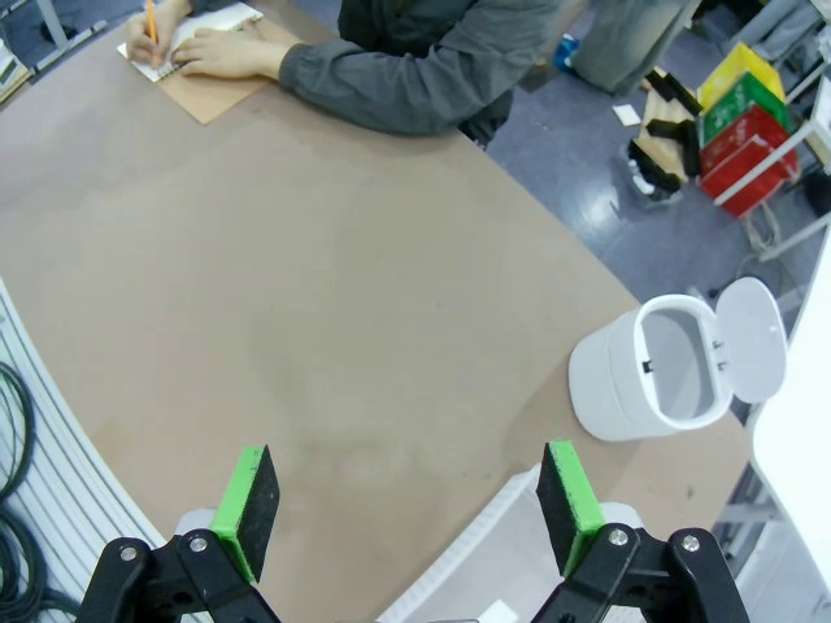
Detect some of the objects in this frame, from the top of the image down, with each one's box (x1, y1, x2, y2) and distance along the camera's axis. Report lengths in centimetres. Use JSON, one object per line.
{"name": "spiral notebook", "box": [117, 3, 300, 125], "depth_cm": 55.0}
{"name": "yellow plastic crate", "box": [697, 43, 786, 110], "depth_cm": 173.4}
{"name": "green plastic crate", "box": [701, 73, 791, 147], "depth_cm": 162.2}
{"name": "red plastic crate", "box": [700, 105, 799, 217], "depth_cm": 151.6}
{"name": "white trash bin", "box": [569, 278, 787, 441], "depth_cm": 49.0}

